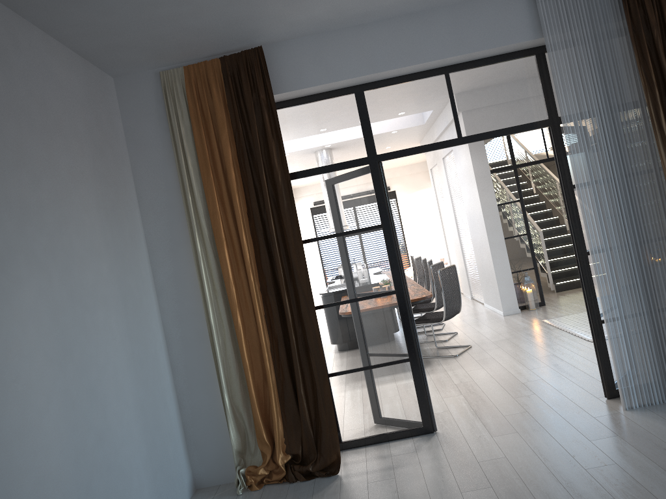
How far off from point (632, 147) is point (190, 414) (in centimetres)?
369

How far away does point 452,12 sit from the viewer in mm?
4158

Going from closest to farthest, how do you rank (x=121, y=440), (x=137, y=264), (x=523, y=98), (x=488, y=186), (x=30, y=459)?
(x=30, y=459) → (x=121, y=440) → (x=137, y=264) → (x=523, y=98) → (x=488, y=186)

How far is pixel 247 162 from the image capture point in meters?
4.10

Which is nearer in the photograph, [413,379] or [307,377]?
[307,377]

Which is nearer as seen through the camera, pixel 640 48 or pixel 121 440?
pixel 121 440

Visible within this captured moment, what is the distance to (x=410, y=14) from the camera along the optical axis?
4171 mm

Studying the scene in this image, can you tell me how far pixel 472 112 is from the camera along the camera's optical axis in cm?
437

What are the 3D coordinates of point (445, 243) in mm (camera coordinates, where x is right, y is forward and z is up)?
(2445, 12568, -194)

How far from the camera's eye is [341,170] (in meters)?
4.40

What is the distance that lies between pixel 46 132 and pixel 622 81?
3748mm

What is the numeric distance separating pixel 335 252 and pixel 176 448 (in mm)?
1790

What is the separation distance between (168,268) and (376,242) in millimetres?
1557

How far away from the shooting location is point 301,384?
13.1 feet

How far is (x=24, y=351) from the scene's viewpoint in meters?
2.50

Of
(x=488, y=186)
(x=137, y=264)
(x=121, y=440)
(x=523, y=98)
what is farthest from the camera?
(x=488, y=186)

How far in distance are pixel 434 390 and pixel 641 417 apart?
77.1 inches

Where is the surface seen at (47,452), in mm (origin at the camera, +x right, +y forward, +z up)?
(-1245, 2517, -953)

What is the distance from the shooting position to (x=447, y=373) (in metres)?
5.94

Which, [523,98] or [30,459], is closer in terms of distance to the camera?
[30,459]

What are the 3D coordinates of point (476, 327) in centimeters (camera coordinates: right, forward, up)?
(200, 803, -130)

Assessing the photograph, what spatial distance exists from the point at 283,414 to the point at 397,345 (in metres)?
0.99

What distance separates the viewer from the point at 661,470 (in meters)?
3.12
